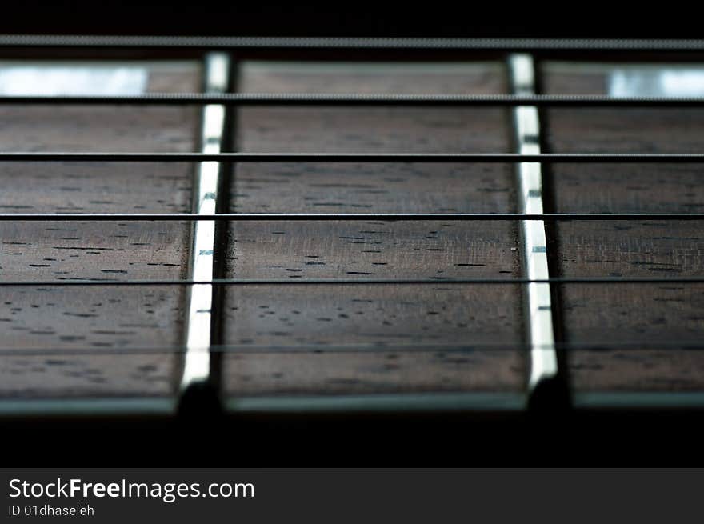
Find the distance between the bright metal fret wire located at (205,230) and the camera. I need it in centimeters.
10.5 cm
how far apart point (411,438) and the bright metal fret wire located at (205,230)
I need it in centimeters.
2.4 cm
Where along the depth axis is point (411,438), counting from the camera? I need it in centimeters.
10.1 cm
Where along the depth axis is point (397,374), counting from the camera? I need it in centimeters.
10.1 cm
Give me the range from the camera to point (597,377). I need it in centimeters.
10.2 cm
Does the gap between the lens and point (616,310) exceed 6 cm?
yep
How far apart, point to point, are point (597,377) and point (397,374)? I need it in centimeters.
1.6 cm
